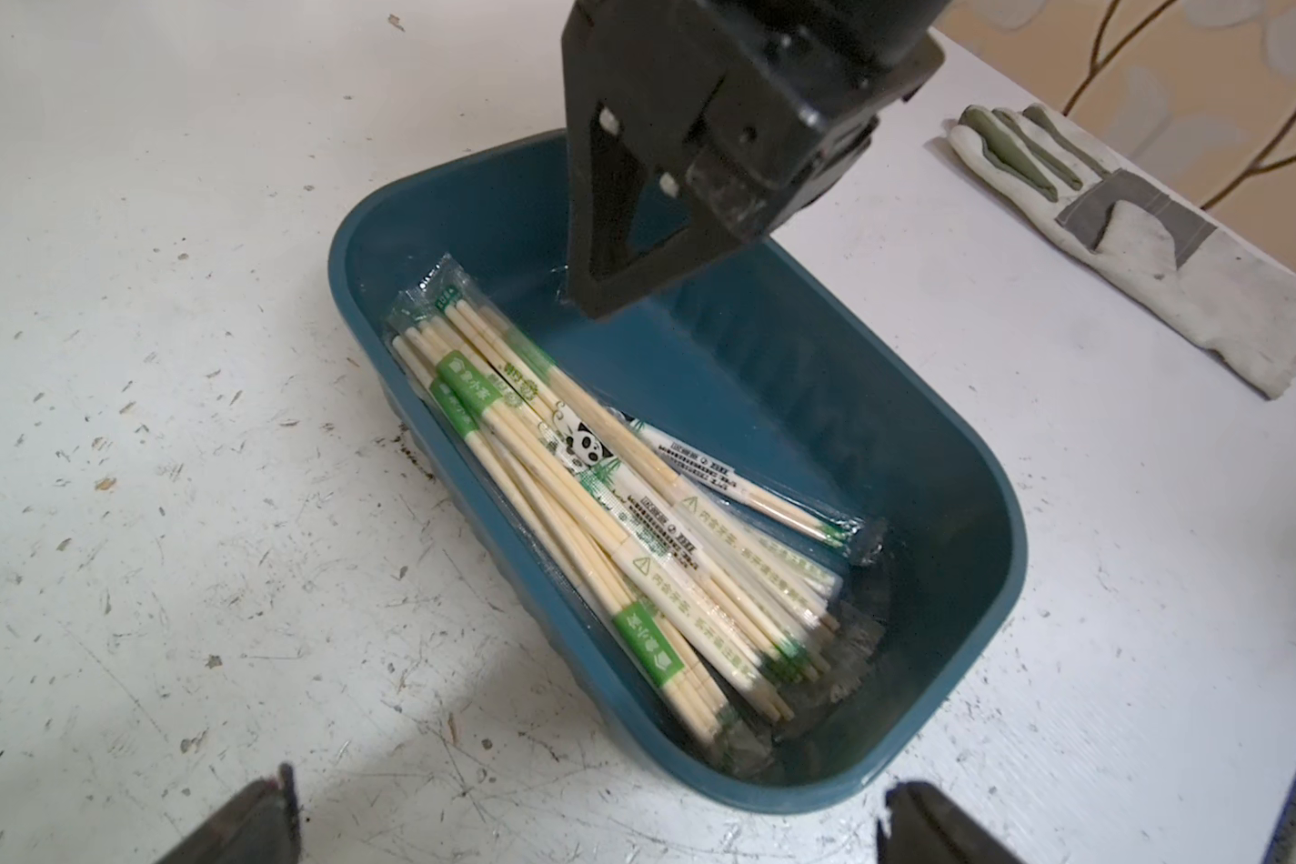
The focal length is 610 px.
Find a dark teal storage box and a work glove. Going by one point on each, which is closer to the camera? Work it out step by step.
Dark teal storage box: at (743, 361), depth ≈ 29.8 cm
Work glove: at (1246, 312), depth ≈ 38.5 cm
Comparison: 29.8 < 38.5
Answer: dark teal storage box
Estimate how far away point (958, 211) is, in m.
0.41
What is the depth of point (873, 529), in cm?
26.7
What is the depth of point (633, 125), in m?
0.13
